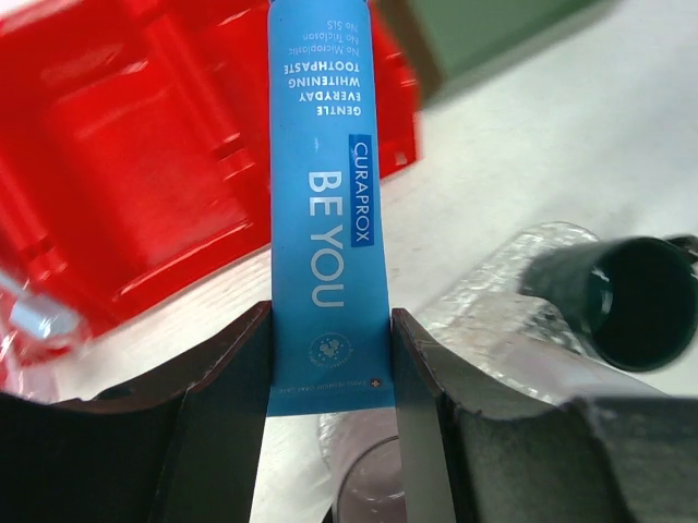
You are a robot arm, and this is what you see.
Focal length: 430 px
Is the flat blue tube @ [322, 163] nearer than 240 mm to the camera or not? Answer in JSON.
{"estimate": true}

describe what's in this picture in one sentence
A black two-fingered gripper is holding a blue Curaprox Be You toothpaste package above a white surface with a red bin, a dark green mug, a clear cup and a green box around it.

Quick one: how much further out is point [325, 275] than point [483, 405]? (Unit: mm) No need to be exact. Answer in JSON.
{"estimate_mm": 61}

Say whether point [576, 37] is located less than 590 mm from the camera that shot this. Answer in JSON.
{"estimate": true}

I'm trying to figure out if point [534, 208] or point [366, 339] is closer to the camera. Which? Answer in JSON.
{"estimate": "point [366, 339]"}

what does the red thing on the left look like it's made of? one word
plastic

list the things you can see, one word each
toothpaste, gripper, bin, mug, cup, box, table

